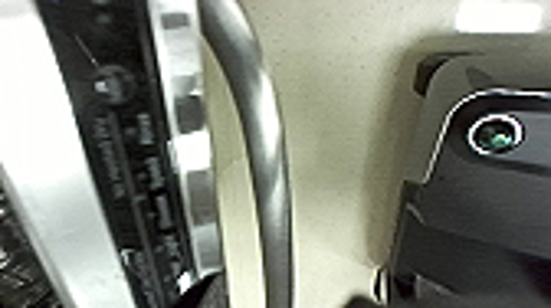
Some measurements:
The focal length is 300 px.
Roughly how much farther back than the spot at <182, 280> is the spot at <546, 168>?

14.3 cm.

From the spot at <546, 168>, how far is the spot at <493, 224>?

10.4 cm.

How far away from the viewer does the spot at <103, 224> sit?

17.3 cm.

